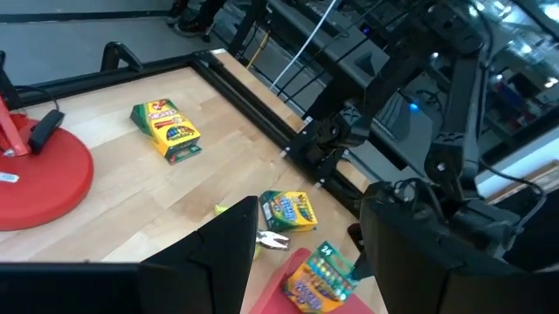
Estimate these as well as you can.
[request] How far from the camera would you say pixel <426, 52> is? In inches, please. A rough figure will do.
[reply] about 19 in
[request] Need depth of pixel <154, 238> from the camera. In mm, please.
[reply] about 385 mm
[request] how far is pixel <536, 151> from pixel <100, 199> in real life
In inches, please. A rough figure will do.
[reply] about 130 in
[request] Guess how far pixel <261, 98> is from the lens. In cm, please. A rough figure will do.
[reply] about 76 cm
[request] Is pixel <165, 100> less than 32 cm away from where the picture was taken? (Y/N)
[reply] N
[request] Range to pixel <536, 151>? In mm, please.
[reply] about 2497 mm
